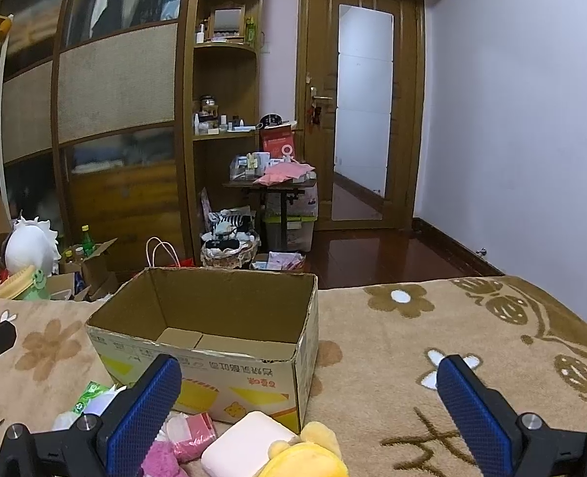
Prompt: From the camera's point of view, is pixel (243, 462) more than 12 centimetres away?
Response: yes

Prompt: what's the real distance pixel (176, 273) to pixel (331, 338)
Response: Approximately 23.2 centimetres.

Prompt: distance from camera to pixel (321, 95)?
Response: 182.0 centimetres or so.

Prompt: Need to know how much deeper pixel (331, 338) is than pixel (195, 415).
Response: Pixel (331, 338) sits 14.2 centimetres further back.

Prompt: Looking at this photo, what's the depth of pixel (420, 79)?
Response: I'd say 184.8 centimetres.

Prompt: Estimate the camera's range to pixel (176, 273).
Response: About 38.5 centimetres from the camera.

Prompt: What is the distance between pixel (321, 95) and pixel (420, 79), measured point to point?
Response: 76.1 centimetres

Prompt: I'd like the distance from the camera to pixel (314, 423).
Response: Looks like 21.7 centimetres.

